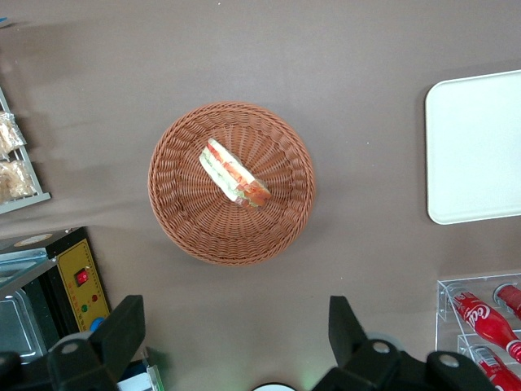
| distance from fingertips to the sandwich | 13.6 in |
